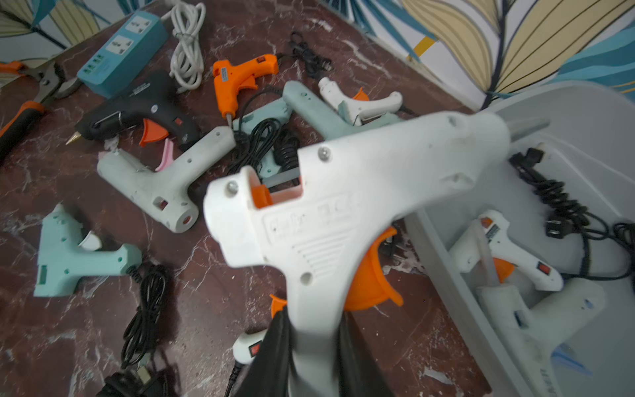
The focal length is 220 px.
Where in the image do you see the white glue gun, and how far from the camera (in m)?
[343,192], 0.074 m

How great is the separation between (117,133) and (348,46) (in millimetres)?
417

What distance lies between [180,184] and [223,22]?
0.337 m

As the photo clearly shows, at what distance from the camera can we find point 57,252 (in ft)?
0.880

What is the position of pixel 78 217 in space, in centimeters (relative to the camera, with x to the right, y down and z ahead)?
(-32.2, 2.9, 30.8)

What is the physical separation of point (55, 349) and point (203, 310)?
16.8cm

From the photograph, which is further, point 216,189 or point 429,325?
point 429,325

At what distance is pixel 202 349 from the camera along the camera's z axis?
10.29 inches

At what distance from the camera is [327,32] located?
0.433 metres

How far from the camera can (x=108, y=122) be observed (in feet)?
1.067

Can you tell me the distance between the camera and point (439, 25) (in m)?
0.368

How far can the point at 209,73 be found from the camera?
39.4 cm

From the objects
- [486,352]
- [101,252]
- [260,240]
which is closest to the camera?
[260,240]

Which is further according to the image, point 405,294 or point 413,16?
point 413,16

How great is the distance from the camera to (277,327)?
81 millimetres

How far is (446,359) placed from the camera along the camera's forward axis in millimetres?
262

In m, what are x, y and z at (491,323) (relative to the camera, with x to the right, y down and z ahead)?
(0.199, 0.133, 0.247)

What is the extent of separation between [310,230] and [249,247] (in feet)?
0.068
